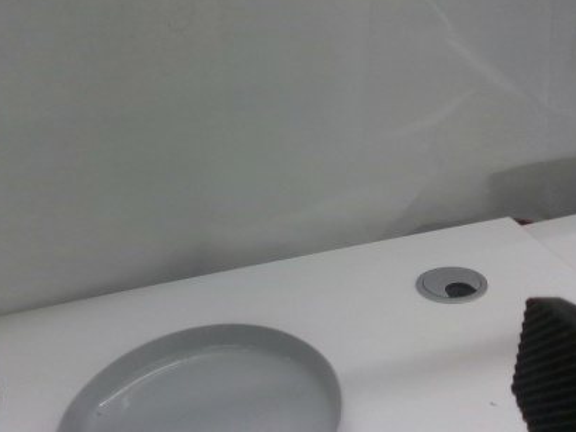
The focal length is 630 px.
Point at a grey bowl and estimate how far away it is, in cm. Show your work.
Location: (204, 376)
Endpoints: (93, 377), (337, 377)
Apparent span = 337 − 93 = 244 px
Physical span ≈ 17.6 cm
Distance from the camera = focal length × physical span / apparent span = 630 × 17.6 / 244 = 45.4 cm
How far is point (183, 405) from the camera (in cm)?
44.4
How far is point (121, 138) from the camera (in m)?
0.59
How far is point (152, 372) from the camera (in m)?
0.48
